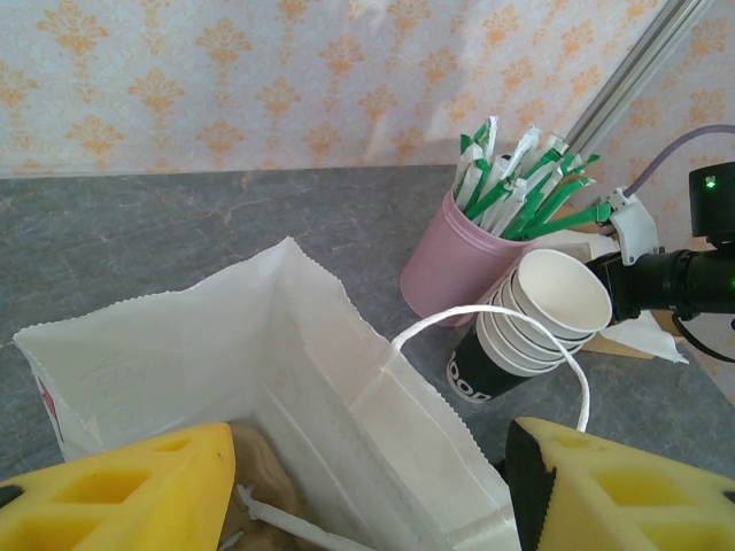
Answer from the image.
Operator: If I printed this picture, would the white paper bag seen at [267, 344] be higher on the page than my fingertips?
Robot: Yes.
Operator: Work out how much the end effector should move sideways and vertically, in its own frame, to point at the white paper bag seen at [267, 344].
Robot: The gripper should go 6.4 cm to the left and 9.1 cm down.
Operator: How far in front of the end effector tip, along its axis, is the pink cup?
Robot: Close to 36.2 cm.
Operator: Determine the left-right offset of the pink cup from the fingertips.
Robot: It comes to 9.3 cm to the right.
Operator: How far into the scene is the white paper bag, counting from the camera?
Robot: Its depth is about 28.4 cm.
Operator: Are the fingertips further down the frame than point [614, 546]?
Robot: No.
